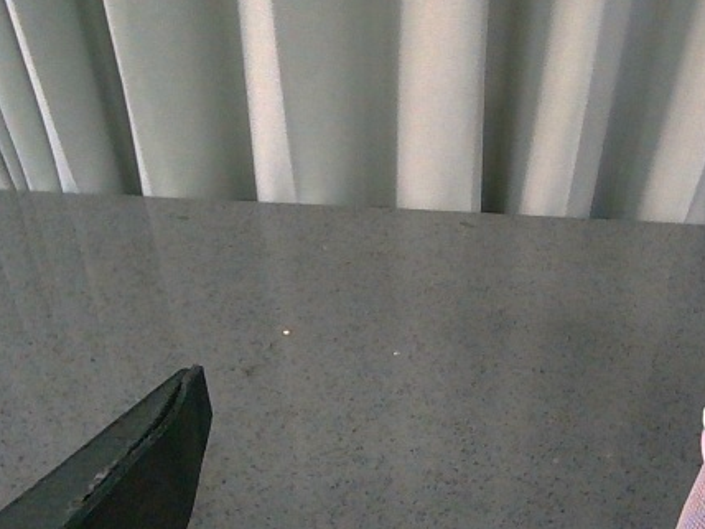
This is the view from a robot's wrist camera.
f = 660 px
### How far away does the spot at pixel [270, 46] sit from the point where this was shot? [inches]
23.1

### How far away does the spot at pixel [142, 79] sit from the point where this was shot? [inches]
24.9

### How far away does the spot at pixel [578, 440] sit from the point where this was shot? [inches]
16.3

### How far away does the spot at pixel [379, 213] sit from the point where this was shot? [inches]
26.7

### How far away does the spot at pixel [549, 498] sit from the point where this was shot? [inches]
14.9

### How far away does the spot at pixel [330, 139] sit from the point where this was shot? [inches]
25.6

